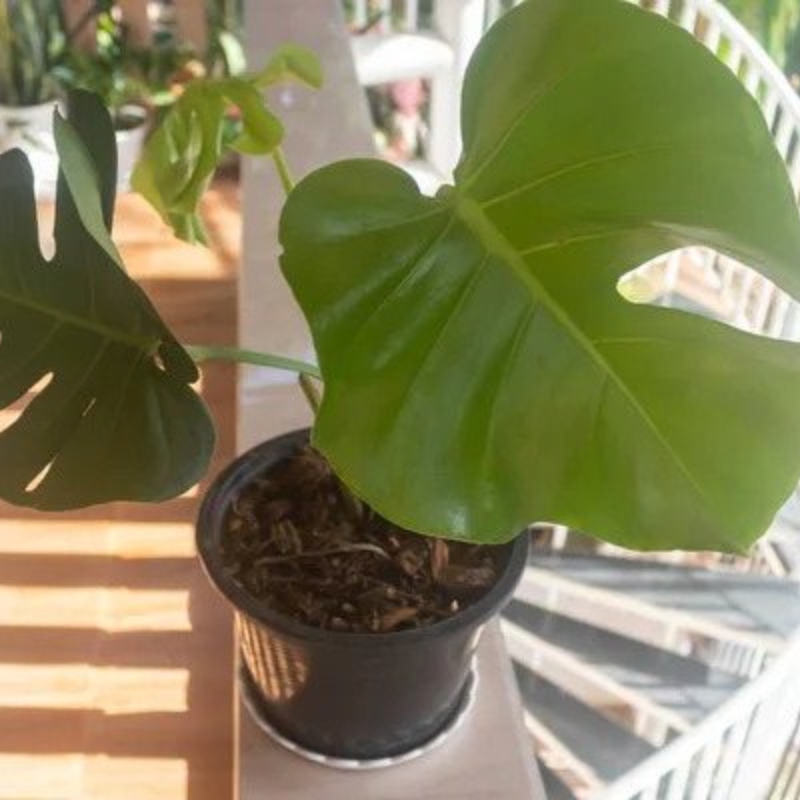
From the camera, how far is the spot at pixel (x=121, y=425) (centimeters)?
Around 95.7 centimetres.

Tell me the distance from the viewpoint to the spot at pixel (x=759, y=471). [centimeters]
Around 79.4 centimetres.

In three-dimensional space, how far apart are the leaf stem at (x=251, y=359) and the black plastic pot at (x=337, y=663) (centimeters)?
Around 18.4 centimetres.

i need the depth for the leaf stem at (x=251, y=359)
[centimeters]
Around 95.9 centimetres.

